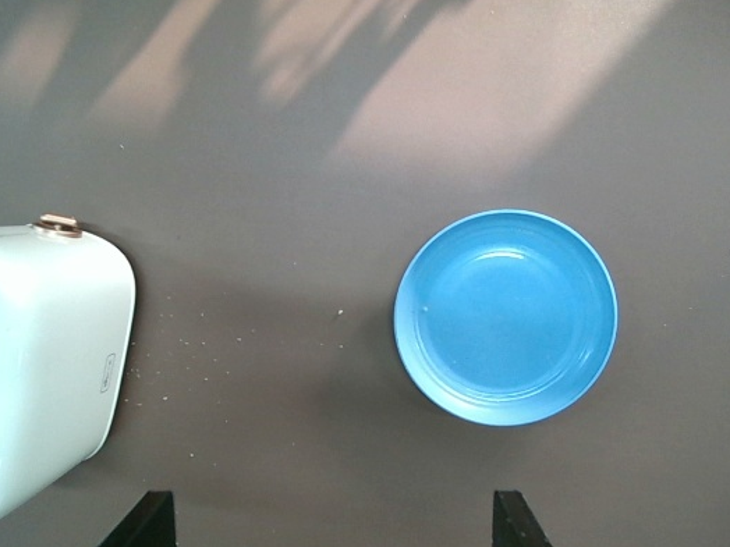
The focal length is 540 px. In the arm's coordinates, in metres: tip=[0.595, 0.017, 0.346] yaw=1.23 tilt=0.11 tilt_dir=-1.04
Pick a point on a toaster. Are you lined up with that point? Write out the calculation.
Toaster: at (25, 305)
Spot straight below the gripper: (386, 297)
Gap right in the picture ≈ -0.243 m
Gap up in the picture ≈ 0.025 m
Picture right, in the arm's axes = (cos(yaw), sin(yaw)) = (cos(1.23), sin(1.23)) = (0.334, 0.942)
Picture up, in the arm's axes = (-sin(yaw), cos(yaw)) = (-0.942, 0.334)
Move = gap right × picture right + gap up × picture up = -0.243 × (0.334, 0.942) + 0.025 × (-0.942, 0.334) = (-0.105, -0.221) m
Goal = tip + move = (0.595, 0.017) + (-0.105, -0.221) = (0.490, -0.204) m
Length of the move = √((-0.105)² + (-0.221)²) = 0.245 m
Lined up (within 0.02 m)? 0.245 ≥ 0.02, so no
